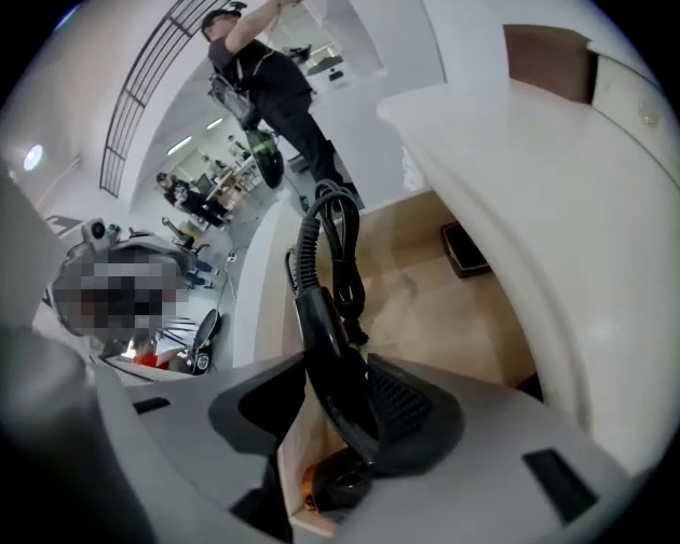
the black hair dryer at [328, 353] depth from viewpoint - 9.3cm
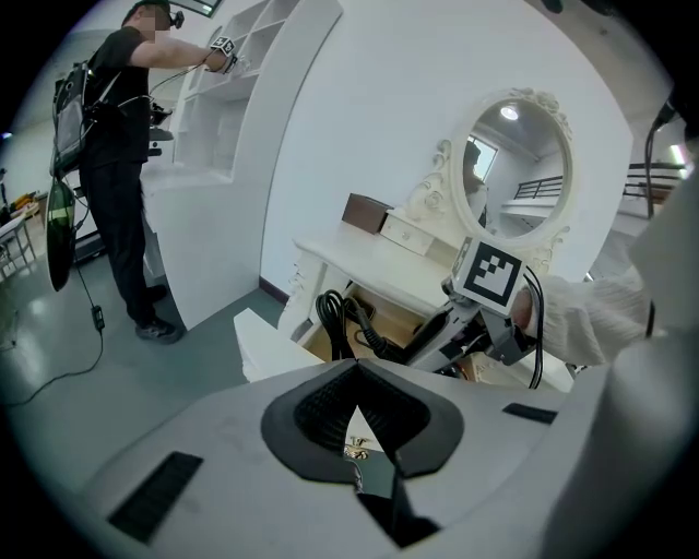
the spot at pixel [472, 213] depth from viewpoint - 51.6cm
